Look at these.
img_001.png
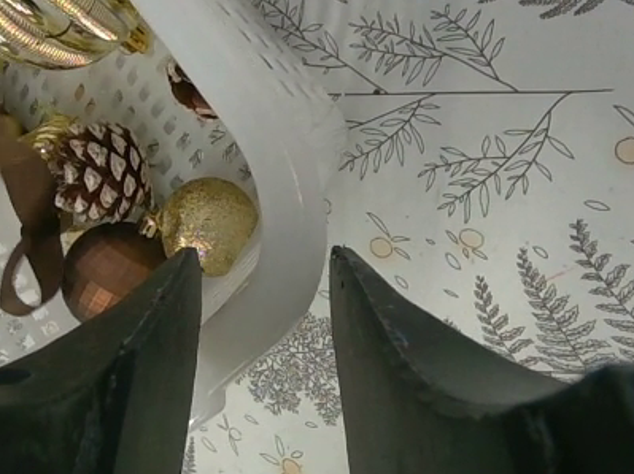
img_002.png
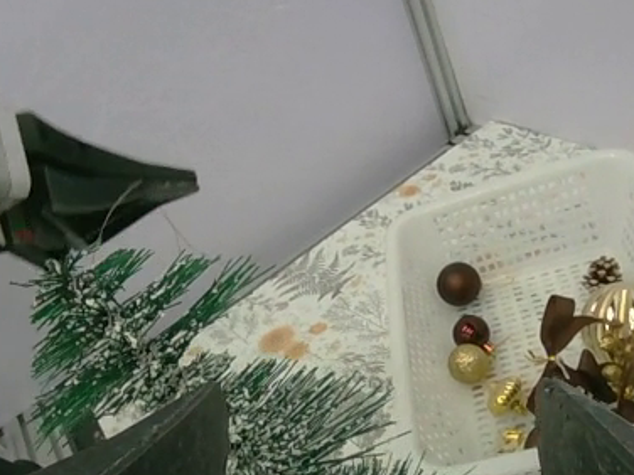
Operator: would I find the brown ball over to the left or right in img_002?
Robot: right
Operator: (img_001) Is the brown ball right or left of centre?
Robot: left
